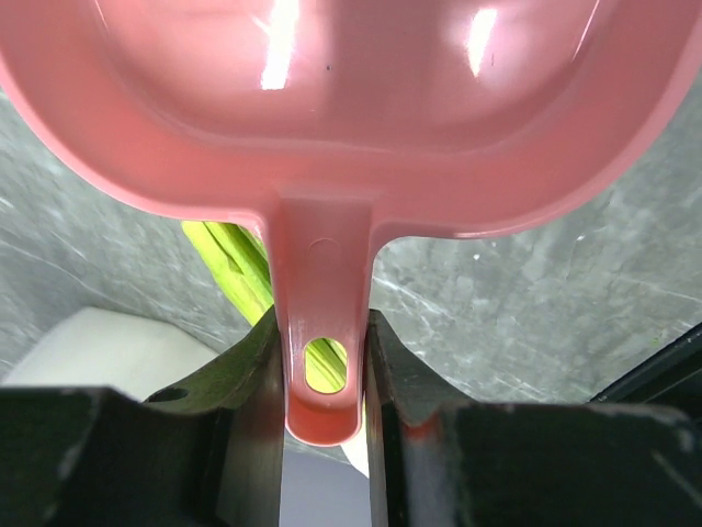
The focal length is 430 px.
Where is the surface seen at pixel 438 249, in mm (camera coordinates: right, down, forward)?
(42, -8, 204)

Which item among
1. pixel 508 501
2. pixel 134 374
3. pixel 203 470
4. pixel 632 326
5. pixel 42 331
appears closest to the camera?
pixel 508 501

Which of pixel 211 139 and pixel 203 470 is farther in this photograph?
pixel 211 139

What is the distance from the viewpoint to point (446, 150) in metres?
0.119

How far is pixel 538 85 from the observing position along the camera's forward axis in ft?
0.367

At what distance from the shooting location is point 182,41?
0.369 feet

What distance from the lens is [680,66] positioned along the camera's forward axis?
0.269 ft

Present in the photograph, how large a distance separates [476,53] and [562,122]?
0.093 ft

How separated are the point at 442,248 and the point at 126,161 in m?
0.141

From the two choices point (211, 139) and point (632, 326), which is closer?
point (211, 139)

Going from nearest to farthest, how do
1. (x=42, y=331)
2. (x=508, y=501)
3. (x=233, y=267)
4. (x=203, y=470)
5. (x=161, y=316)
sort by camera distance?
1. (x=508, y=501)
2. (x=203, y=470)
3. (x=233, y=267)
4. (x=161, y=316)
5. (x=42, y=331)

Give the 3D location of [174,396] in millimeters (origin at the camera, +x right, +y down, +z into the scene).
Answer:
(-30, 22, 72)

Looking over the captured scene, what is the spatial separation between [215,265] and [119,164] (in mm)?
101

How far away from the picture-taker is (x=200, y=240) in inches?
7.56

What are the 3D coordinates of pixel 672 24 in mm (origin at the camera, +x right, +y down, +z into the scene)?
(65, -48, 85)

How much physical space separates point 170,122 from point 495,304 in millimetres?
177

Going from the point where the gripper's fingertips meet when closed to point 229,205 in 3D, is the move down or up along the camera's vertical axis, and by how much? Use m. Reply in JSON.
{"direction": "up", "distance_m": 0.032}

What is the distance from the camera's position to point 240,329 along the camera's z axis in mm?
292

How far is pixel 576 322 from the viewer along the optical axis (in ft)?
0.740

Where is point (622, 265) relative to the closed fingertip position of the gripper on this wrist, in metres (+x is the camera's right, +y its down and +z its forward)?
(0.128, -0.018, 0.042)

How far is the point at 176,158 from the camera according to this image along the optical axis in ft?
0.364

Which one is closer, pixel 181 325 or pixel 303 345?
pixel 303 345

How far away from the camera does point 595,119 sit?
98 millimetres

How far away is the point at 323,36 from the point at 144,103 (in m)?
0.051

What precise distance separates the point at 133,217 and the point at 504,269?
19.1 cm

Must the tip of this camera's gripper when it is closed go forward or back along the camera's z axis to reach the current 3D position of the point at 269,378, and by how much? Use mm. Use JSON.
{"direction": "back", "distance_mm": 56}

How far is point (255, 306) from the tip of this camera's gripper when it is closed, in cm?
7.6
